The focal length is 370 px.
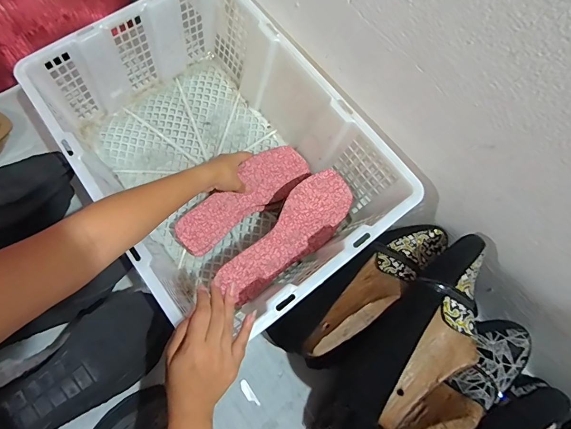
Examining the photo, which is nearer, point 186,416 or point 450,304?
point 186,416

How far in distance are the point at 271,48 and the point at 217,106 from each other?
16.6cm

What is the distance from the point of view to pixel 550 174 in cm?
39.8

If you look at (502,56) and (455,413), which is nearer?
(502,56)

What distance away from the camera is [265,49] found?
565mm

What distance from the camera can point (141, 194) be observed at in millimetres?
398

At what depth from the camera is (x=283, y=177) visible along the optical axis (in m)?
0.625

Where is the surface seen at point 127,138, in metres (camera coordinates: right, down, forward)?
(-0.278, -0.132, 0.609)

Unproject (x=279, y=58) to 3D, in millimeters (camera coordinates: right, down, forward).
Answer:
(-12, -236, 552)

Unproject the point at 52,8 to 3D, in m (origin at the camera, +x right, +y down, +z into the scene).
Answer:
(-0.470, -0.414, 0.661)

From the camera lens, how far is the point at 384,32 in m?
0.429

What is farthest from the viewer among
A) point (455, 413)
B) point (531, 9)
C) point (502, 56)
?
point (455, 413)

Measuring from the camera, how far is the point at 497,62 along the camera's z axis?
14.19 inches

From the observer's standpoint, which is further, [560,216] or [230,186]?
[230,186]

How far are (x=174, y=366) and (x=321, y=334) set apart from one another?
0.175 m

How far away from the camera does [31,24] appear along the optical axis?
25.97 inches

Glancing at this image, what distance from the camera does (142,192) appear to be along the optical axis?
40.1 centimetres

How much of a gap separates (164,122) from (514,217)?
523mm

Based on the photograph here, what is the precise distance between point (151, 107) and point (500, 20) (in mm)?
516

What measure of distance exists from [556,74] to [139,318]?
50.7cm

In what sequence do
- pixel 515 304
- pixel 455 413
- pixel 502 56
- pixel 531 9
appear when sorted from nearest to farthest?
pixel 531 9 → pixel 502 56 → pixel 455 413 → pixel 515 304

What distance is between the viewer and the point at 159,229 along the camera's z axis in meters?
0.579

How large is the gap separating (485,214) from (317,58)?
297 mm
